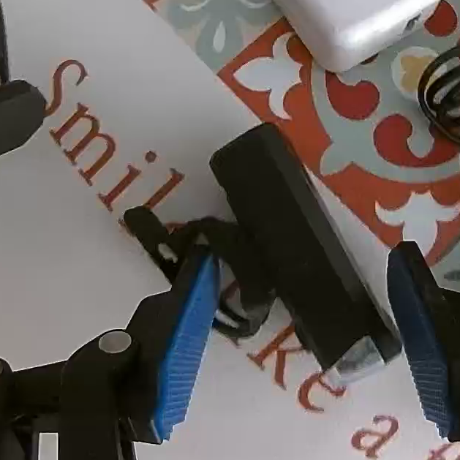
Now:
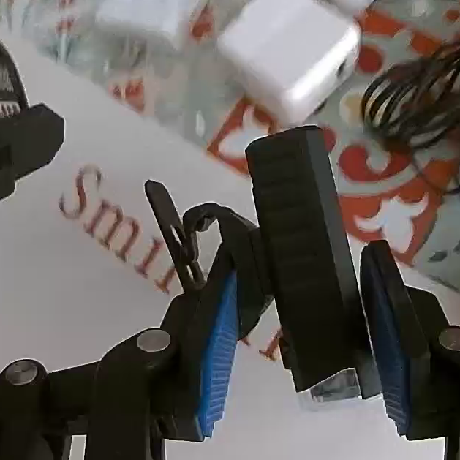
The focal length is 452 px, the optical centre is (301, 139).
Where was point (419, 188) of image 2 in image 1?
[456, 190]
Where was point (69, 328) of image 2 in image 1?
[10, 247]
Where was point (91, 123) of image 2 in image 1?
[87, 9]
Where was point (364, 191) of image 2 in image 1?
[394, 176]
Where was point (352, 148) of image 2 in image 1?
[395, 118]
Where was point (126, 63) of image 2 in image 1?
out of view
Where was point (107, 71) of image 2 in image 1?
out of view
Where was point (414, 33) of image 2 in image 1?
out of view
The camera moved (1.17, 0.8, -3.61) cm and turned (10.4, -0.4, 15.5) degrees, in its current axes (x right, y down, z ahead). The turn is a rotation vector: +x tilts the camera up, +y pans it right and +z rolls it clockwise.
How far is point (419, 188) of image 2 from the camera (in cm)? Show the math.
Match in image 1: (456, 190)
Lens distortion: too large to triangulate
Depth by eye ≈ 17.4 cm
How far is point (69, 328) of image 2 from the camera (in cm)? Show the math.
Match in image 1: (10, 247)
Lens distortion: too large to triangulate
Depth by eye ≈ 15.6 cm
